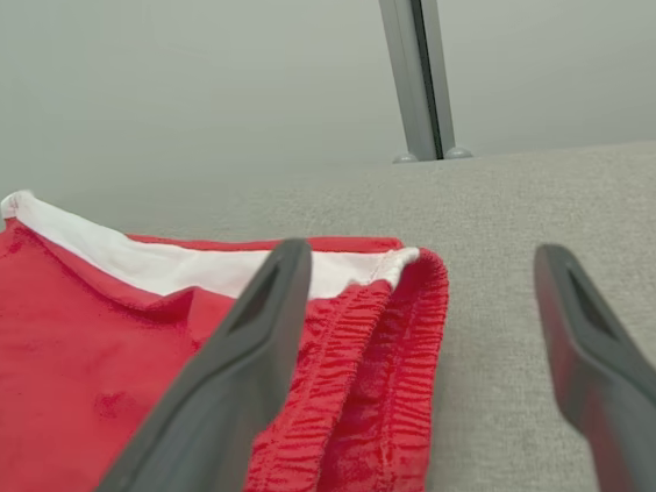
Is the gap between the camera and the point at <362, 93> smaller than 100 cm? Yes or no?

yes

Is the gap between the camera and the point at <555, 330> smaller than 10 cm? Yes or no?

yes

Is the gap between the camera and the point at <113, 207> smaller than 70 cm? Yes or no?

yes

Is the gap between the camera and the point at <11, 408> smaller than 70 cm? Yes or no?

yes

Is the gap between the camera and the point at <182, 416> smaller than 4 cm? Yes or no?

no

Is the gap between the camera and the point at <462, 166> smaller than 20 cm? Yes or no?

no

